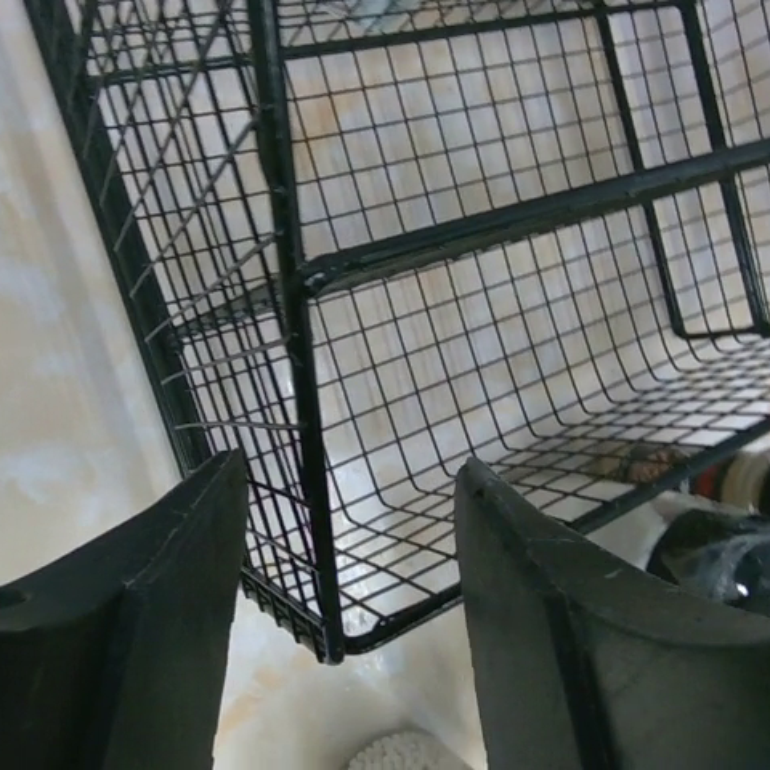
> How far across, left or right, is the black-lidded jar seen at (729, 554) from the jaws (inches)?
4.2 in right
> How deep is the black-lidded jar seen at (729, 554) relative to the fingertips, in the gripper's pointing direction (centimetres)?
0.7 cm
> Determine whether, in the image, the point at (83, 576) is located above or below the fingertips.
below
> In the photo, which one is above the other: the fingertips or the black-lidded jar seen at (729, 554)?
the fingertips
